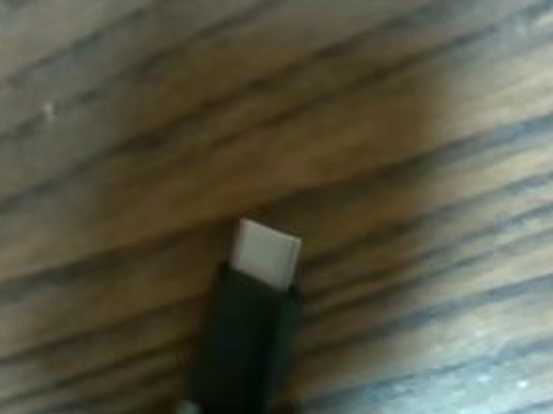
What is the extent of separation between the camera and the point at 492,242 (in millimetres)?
91

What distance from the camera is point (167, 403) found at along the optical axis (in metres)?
0.096

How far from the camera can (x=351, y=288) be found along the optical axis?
0.092 meters

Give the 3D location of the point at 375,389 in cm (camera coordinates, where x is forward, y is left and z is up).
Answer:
(9.6, -1.5, -2.7)

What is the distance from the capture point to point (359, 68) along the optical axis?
8.4 cm

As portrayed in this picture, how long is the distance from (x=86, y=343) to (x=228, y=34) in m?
0.049

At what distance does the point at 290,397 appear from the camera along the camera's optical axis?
0.316 feet

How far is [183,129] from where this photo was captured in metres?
0.086

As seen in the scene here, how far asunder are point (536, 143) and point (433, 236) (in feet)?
0.059

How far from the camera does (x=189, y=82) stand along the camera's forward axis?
0.276ft

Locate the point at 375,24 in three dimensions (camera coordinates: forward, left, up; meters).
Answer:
(0.083, -0.012, 0.023)

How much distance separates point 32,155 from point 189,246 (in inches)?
0.98

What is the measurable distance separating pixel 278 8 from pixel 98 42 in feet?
0.078

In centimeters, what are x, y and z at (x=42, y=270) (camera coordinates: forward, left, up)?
(9.0, 3.4, -0.9)

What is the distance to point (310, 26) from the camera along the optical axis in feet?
0.271

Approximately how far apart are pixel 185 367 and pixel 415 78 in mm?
52

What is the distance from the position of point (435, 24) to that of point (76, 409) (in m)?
0.075

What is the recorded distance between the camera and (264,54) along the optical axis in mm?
83
